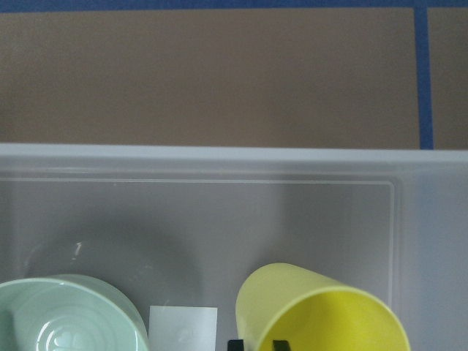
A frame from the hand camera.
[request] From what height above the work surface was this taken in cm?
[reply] about 23.1 cm
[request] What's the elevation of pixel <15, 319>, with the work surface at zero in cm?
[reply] about 0.0 cm
